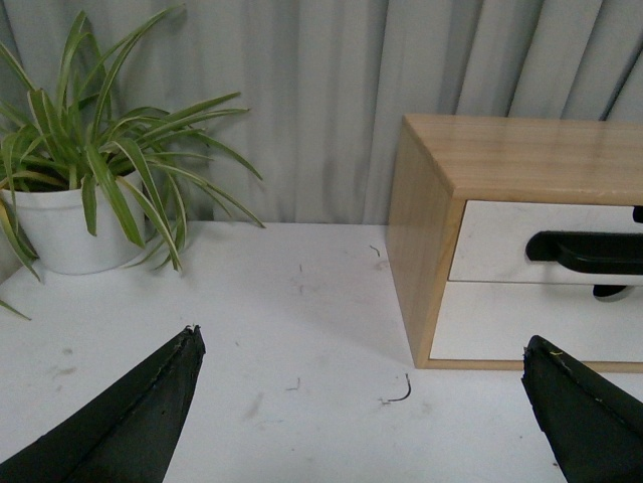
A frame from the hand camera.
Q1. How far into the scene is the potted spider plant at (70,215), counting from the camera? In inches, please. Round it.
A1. approx. 19 in

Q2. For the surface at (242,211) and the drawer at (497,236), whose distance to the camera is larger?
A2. the surface at (242,211)

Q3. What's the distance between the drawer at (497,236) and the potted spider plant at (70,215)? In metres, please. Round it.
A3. approx. 0.48 m

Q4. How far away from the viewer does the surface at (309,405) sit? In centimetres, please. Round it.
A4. approx. 39 cm

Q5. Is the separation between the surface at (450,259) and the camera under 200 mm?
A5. no

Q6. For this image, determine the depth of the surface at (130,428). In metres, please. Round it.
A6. approx. 0.07 m

